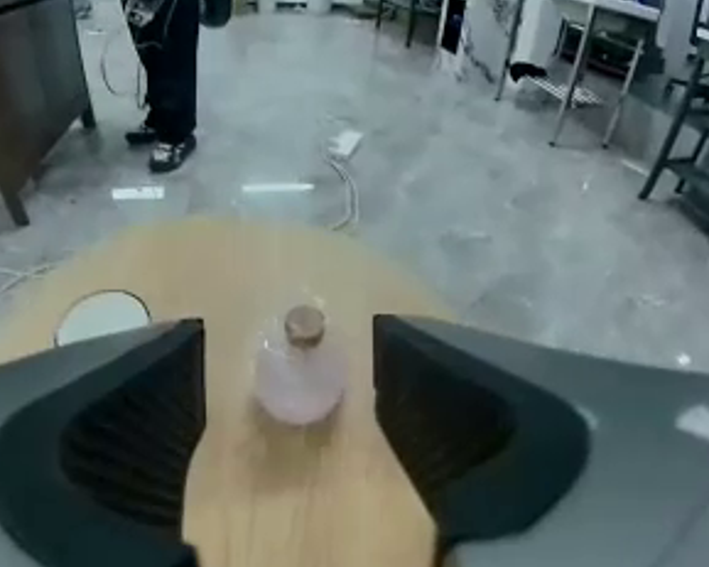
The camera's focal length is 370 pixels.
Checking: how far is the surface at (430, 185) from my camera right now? 1.44 m.
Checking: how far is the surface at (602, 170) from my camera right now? 1.74 m.
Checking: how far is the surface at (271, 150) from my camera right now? 1.48 m.
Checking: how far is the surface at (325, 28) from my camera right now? 3.45 m.
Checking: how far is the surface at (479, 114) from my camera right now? 2.06 m.
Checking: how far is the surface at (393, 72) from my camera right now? 2.46 m.
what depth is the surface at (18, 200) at 0.90 m.
